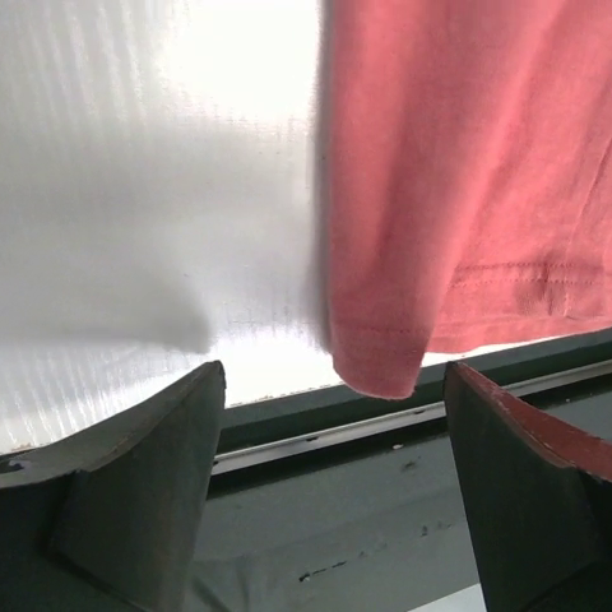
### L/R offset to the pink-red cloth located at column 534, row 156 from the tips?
right by 7 cm

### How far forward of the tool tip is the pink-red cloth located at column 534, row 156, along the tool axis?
6 cm

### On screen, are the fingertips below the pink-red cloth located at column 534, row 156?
yes

